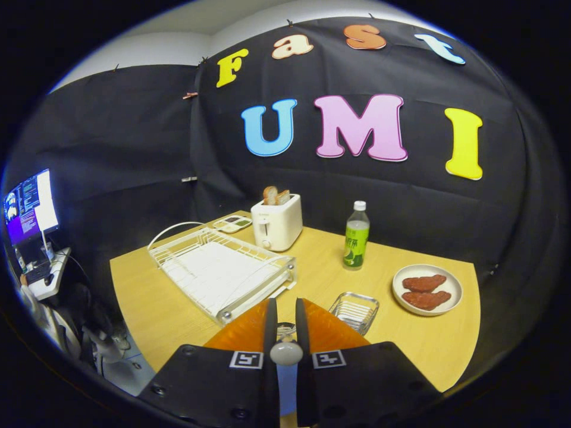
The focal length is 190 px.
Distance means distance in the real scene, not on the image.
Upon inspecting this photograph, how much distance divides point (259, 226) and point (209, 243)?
0.753 feet

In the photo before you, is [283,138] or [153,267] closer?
[153,267]

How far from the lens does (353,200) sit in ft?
2.370

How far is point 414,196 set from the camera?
0.587 m

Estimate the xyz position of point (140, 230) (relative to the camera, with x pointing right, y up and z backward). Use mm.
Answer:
(-843, -97, -895)

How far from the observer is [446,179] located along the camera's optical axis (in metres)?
0.500

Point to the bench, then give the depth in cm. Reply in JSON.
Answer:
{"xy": [152, 297], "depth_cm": 38.8}

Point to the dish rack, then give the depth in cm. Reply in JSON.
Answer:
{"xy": [220, 270], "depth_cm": 51.4}

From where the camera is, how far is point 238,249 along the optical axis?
626 millimetres

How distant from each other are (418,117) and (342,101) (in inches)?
11.66

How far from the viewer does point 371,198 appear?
2.235 ft

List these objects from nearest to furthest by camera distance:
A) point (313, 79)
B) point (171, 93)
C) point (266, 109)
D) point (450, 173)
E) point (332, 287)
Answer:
point (332, 287), point (450, 173), point (313, 79), point (266, 109), point (171, 93)

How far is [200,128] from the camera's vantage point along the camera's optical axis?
40.90 inches

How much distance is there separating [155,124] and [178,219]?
711mm

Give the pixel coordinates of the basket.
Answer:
[354, 310]

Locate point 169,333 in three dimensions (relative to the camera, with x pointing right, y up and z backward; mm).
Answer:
(-247, -284, -275)

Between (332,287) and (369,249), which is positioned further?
(369,249)

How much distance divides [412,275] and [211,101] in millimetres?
1374

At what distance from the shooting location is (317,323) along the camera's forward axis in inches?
3.80

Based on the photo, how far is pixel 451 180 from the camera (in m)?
0.491
